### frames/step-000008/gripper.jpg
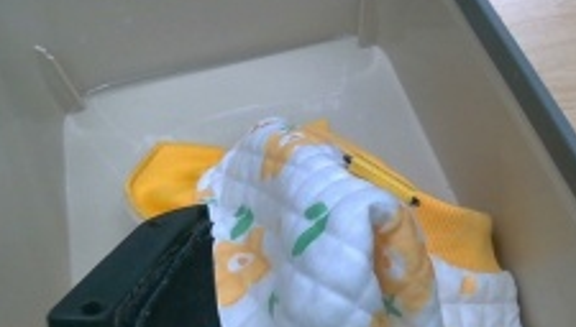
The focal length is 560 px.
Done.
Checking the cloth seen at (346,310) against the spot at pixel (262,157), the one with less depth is the cloth seen at (346,310).
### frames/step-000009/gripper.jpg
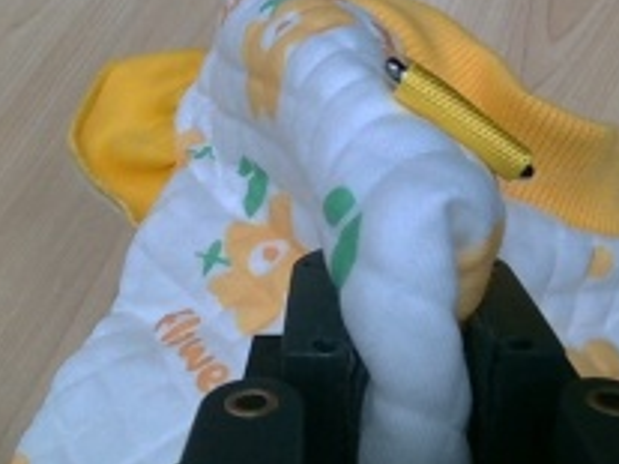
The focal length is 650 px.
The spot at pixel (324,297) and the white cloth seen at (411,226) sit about 1.8 centimeters from each other.
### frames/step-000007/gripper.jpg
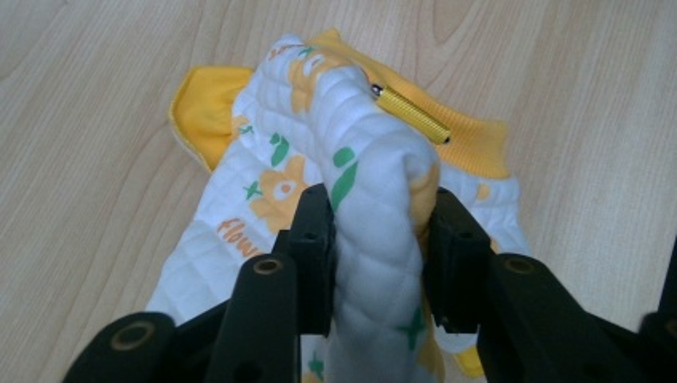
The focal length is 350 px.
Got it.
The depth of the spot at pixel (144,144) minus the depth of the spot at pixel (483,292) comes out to 10.9 centimeters.
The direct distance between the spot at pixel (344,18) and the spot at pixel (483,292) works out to 16.3 centimeters.
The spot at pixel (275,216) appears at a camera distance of 12.3 centimeters.
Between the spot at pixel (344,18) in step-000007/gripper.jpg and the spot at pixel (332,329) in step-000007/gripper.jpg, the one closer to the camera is the spot at pixel (332,329) in step-000007/gripper.jpg.
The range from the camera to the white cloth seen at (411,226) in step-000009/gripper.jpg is 7.8 centimeters.
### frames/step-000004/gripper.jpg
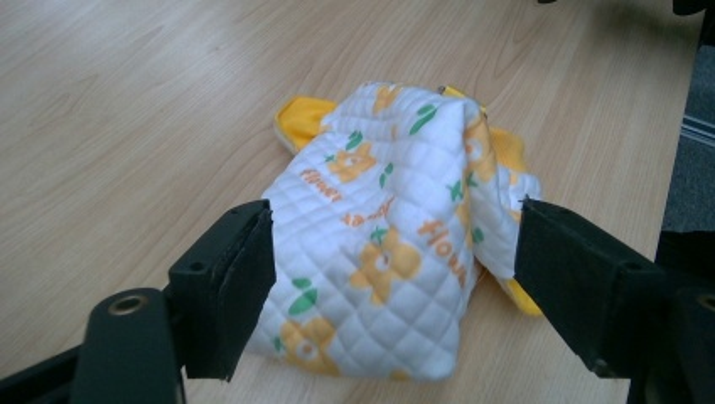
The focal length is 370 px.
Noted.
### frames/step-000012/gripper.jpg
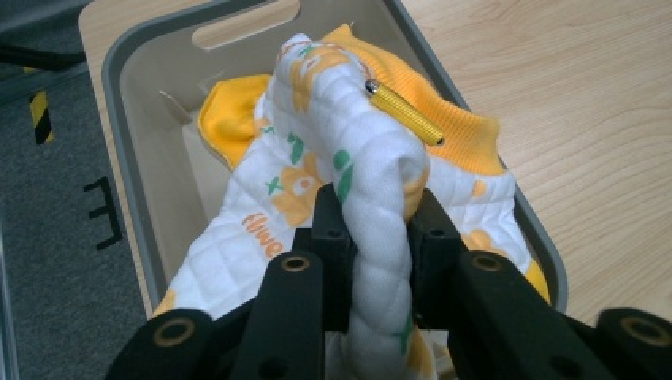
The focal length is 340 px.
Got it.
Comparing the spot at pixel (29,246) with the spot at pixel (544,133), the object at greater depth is the spot at pixel (29,246).
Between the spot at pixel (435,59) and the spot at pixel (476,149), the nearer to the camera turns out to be the spot at pixel (476,149).
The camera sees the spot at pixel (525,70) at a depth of 30.5 centimeters.
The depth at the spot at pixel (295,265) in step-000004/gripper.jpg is 15.7 centimeters.
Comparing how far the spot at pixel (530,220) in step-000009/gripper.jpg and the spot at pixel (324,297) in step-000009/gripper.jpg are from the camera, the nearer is the spot at pixel (324,297) in step-000009/gripper.jpg.
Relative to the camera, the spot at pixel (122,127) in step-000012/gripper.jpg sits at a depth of 20.7 centimeters.
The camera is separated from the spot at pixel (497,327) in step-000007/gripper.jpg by 6.5 centimeters.
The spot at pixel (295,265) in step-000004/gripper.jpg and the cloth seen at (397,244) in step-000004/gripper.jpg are 4.7 centimeters apart.
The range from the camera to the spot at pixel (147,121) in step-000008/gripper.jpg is 29.3 centimeters.
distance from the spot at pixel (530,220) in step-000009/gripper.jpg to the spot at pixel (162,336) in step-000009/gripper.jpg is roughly 7.2 centimeters
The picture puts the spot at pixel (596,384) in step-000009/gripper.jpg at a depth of 7.3 centimeters.
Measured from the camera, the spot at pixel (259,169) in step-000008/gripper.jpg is 19.9 centimeters away.
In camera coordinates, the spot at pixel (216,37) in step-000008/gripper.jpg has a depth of 29.9 centimeters.
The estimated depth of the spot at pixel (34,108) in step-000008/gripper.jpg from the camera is 26.9 centimeters.
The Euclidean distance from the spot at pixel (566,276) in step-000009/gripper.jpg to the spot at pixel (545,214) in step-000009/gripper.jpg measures 1.2 centimeters.
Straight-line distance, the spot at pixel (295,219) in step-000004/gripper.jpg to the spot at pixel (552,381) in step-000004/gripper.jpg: 14.9 centimeters.
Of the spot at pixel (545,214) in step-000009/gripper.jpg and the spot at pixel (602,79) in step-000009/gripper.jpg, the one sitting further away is the spot at pixel (602,79) in step-000009/gripper.jpg.
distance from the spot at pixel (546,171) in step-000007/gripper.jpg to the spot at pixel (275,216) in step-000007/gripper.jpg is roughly 13.2 centimeters
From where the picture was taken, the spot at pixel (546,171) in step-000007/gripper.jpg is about 16.6 centimeters away.
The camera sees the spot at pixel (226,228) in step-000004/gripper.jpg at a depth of 8.3 centimeters.
